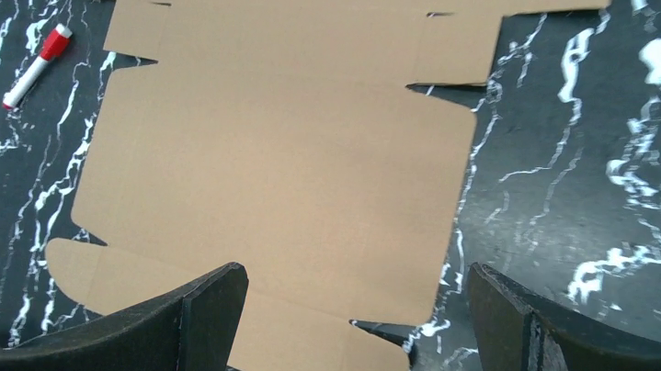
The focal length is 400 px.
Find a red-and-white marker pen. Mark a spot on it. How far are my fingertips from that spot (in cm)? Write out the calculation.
Where the fingertips would meet: at (353, 271), depth ≈ 14.9 cm
Red-and-white marker pen: at (56, 43), depth ≈ 41.3 cm
Forward = object depth - fingertip depth = 41.3 - 14.9 = 26.4 cm
Right of the fingertips ≈ -32.6 cm
Down from the fingertips ≈ -20.7 cm
Distance = √(forward² + right² + down²) = √(26.4² + (-32.6)² + (-20.7)²) = 46.8 cm
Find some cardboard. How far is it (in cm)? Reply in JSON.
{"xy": [275, 163], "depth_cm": 32.6}
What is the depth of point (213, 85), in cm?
35.5
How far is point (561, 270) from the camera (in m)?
0.255
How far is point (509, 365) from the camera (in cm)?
10.5
